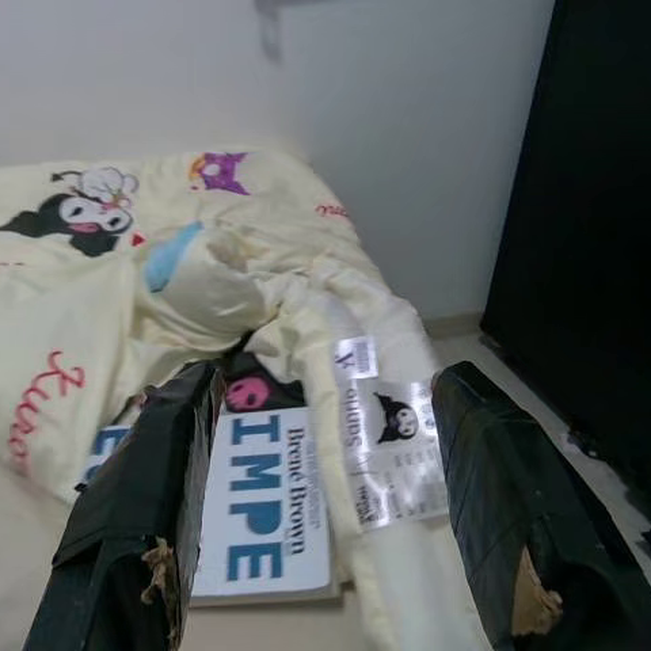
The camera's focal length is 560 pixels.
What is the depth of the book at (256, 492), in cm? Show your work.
Actual size ≈ 14.2 cm
Opposite edges: (250, 413), (265, 602)
Size in the image = sqrt((265 - 250)^2 + (602 - 413)^2) = 190 px
Depth = focal length * actual size / size in the image = 560 * 14.2 / 190 = 41.9 cm
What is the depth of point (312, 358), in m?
0.429
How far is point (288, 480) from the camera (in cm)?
41.7
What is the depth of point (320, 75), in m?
0.915
